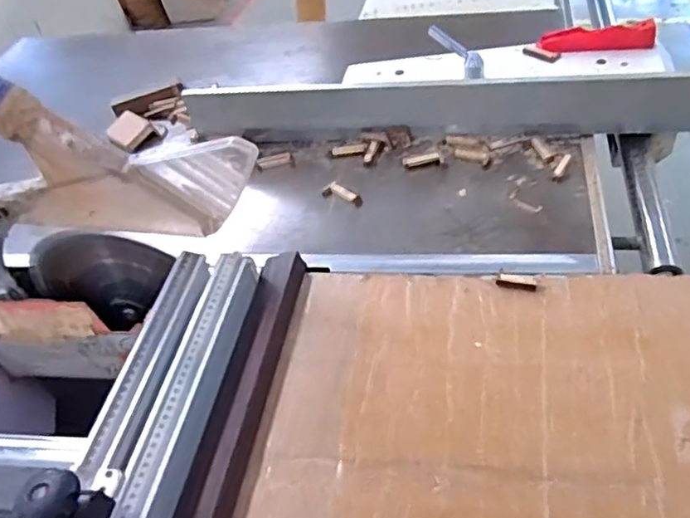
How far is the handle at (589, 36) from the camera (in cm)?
97.2
